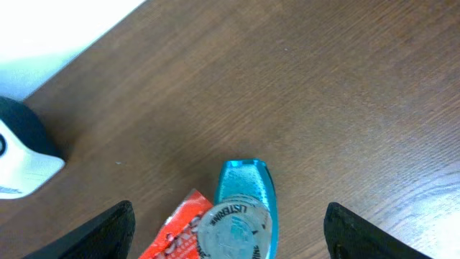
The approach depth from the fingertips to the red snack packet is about 10.0 cm.
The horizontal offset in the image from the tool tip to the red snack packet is 5.8 cm left.
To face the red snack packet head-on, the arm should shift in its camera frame down.
